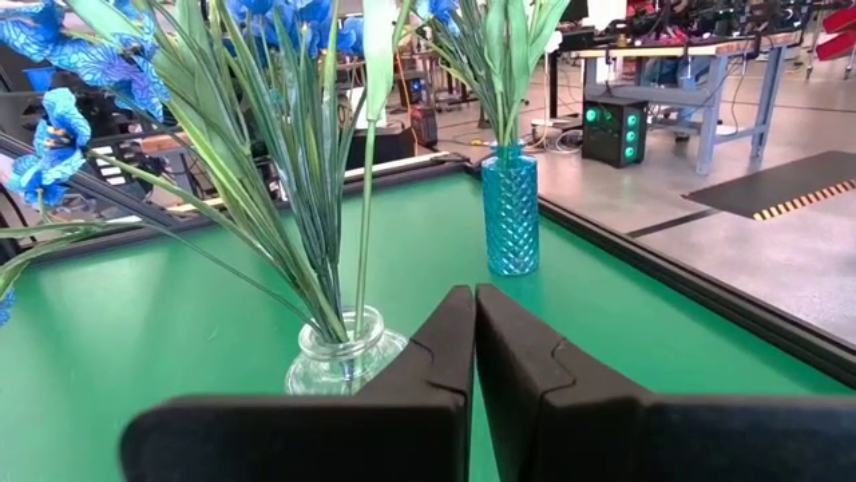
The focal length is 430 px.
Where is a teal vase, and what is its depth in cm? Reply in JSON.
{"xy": [508, 213], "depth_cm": 43.2}
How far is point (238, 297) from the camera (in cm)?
48.1
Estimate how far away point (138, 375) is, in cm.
37.5
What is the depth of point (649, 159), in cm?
350.1
